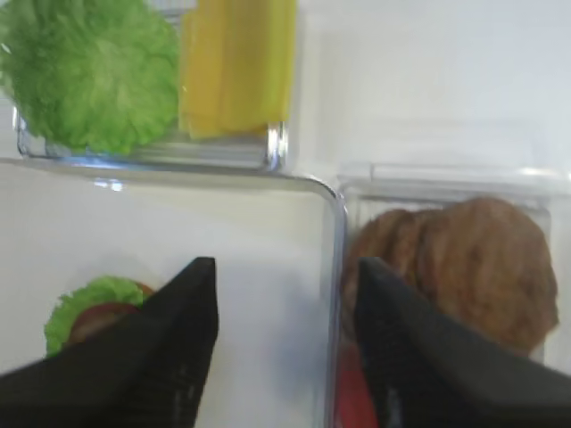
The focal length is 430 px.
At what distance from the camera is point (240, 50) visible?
0.287 metres

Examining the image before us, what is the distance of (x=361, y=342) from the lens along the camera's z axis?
11.3cm

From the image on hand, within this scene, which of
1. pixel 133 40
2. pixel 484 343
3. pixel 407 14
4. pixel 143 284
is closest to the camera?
pixel 484 343

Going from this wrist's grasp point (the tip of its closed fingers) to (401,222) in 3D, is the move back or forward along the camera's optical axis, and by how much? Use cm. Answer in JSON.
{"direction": "forward", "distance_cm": 13.8}

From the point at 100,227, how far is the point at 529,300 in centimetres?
32.4

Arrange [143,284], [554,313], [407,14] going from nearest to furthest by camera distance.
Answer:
[554,313]
[407,14]
[143,284]

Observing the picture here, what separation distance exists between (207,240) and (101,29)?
7.09 inches

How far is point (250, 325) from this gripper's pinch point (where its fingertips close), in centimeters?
22.3

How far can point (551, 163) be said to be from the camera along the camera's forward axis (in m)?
0.276

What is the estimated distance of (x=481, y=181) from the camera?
28.6 cm

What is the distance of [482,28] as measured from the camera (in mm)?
289

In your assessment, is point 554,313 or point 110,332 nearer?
point 110,332

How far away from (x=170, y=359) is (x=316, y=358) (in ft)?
0.839

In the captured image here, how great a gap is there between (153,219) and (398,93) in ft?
0.708

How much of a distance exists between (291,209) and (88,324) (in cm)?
17.2

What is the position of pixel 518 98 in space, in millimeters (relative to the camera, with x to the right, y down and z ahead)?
(148, -65, 282)

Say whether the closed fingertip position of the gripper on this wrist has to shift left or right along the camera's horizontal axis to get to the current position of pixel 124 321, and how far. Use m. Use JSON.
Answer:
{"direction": "left", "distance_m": 0.030}

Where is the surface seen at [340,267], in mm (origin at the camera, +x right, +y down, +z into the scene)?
(36, 46, 298)

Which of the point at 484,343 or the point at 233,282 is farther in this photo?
the point at 233,282

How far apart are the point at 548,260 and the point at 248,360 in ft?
0.705

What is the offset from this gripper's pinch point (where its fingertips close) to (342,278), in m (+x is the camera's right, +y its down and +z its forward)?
(0.033, 0.014, 0.143)

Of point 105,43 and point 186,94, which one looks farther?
point 105,43

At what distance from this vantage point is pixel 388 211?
0.888 ft

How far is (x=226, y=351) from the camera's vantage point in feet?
1.107

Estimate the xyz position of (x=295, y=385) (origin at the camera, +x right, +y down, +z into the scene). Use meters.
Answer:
(0.006, 0.136, 0.320)

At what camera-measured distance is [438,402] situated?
0.205 feet

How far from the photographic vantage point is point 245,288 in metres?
0.334
